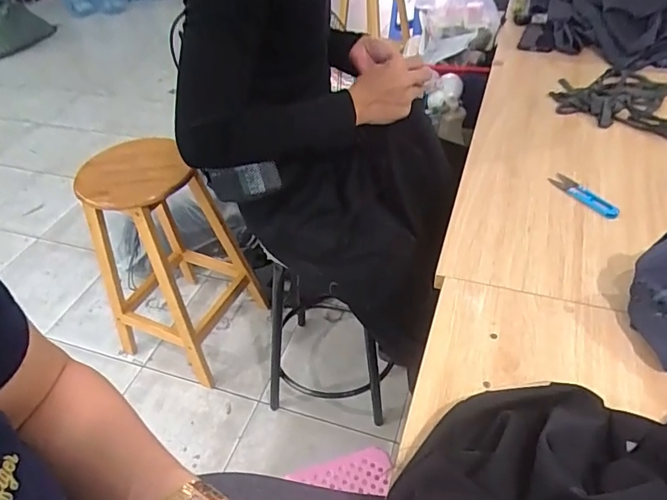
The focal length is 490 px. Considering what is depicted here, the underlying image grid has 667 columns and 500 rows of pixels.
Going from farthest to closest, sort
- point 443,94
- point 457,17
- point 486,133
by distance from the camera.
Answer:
point 457,17
point 443,94
point 486,133

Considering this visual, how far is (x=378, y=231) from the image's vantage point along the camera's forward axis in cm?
90.0

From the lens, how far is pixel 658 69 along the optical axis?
0.972m

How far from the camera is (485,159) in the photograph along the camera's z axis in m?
0.820

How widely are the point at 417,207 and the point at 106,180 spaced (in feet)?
2.268

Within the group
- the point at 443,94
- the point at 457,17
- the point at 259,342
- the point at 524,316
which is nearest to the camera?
the point at 524,316

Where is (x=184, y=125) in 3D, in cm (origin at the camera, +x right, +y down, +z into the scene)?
(-20.5, -17.2, 67.8)

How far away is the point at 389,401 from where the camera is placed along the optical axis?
1.359 m

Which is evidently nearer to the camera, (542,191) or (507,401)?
(507,401)

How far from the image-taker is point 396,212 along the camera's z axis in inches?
36.06

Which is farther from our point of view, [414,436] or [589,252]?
[589,252]

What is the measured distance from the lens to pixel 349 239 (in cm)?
85.6

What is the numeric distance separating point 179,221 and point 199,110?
0.956 metres

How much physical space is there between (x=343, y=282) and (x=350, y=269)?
0.045 metres

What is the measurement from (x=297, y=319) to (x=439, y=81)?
0.821m

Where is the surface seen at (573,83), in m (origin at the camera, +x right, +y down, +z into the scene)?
(0.479, -0.332, 0.981)

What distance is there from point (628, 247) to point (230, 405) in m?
1.080

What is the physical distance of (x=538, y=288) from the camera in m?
0.619

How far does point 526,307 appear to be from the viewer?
0.598m

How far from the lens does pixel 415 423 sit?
0.503 meters

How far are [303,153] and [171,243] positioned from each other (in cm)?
84.6

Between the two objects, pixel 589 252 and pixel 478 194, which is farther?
pixel 478 194

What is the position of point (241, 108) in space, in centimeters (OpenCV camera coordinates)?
(-13.7, -20.9, 72.7)
